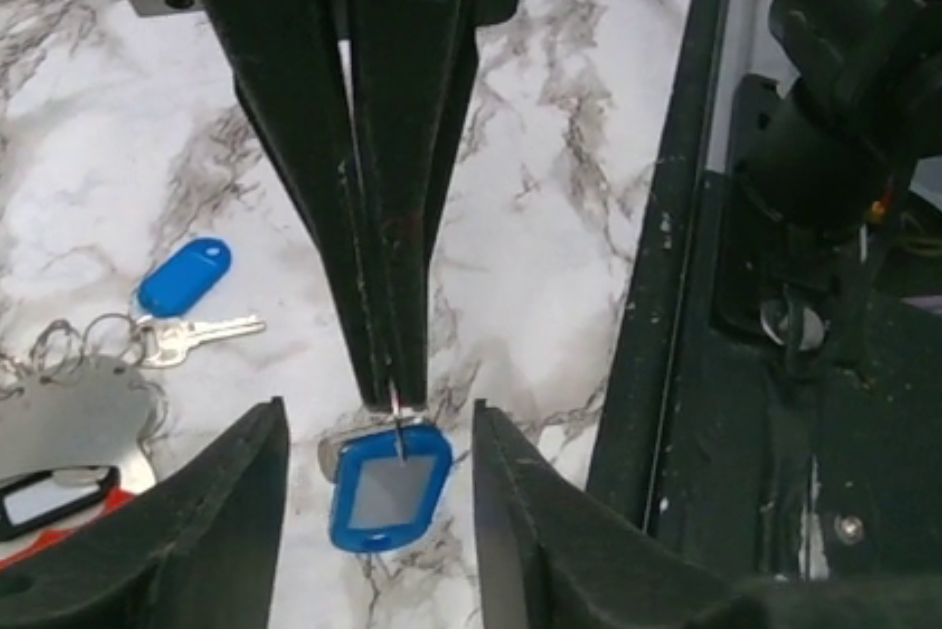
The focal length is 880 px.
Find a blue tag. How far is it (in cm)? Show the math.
Location: (388, 493)
Endpoints: (336, 489), (441, 489)
Size in the image = 441 - 336 = 105 px
True size ≈ 2.0 cm
Depth = focal length · true size / size in the image = 880 · 2.0 / 105 = 16.8 cm
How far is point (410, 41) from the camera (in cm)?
12.6
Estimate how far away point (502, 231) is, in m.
0.418
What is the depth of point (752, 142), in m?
0.469
